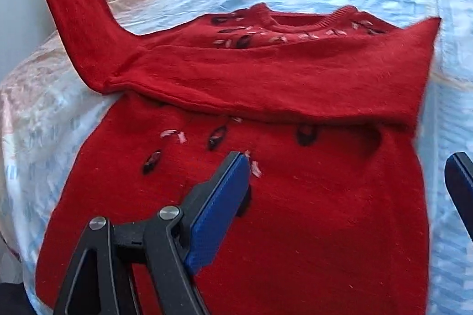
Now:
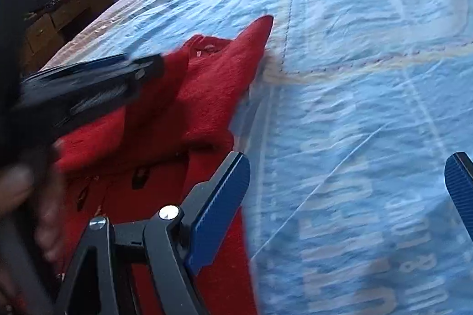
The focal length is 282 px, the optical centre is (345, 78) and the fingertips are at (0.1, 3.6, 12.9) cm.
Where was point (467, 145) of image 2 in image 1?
out of view
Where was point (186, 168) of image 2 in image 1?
[376, 140]
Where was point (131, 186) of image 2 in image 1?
[296, 140]
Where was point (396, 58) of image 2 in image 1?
out of view
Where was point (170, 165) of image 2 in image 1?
[345, 131]
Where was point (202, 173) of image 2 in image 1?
[394, 149]
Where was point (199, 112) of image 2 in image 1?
[389, 91]
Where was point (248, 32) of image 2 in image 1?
[424, 28]
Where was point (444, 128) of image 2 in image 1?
out of view
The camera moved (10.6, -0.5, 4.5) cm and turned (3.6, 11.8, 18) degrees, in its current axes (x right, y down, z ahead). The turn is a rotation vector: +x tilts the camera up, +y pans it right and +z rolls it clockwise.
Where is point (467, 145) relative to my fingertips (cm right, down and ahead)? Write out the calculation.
In image 1: out of view, so can't triangulate
Depth by eye: about 17.1 cm
Right of the camera: about 8.1 cm
Down from the camera: about 4.5 cm
From the fingertips = (right, down, depth) - fingertips = (8.1, 4.5, 17.1) - (0.1, 3.6, 12.9) = (8.0, 0.9, 4.2) cm
Is that point where the fingertips would close? no
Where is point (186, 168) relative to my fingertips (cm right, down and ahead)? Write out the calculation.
In image 1: (376, 140)
Lens distortion: too large to triangulate
Depth by eye: about 17.4 cm
Right of the camera: about -11.6 cm
Down from the camera: about 6.6 cm
From the fingertips = (right, down, depth) - fingertips = (-11.6, 6.6, 17.4) - (0.1, 3.6, 12.9) = (-11.7, 3.0, 4.5) cm
Is that point where the fingertips would close? no
